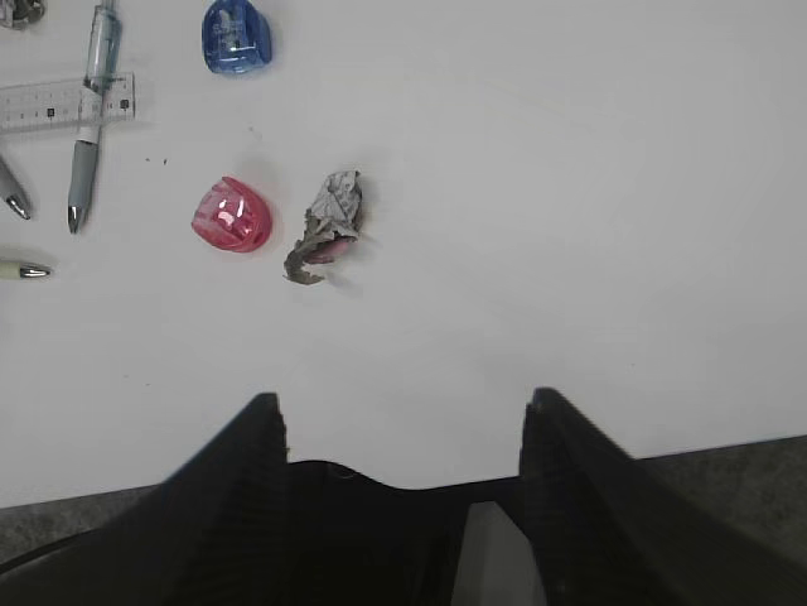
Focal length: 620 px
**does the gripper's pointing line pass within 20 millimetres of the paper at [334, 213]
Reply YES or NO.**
NO

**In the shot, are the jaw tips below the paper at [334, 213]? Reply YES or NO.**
YES

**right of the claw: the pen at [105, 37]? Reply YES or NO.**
NO

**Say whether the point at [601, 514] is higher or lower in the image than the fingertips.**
lower

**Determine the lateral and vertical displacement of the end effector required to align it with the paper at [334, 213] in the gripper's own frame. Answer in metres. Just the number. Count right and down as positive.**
-0.032, 0.036

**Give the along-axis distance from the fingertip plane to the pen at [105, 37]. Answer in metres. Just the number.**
0.308

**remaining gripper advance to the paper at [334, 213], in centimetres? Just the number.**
22.8

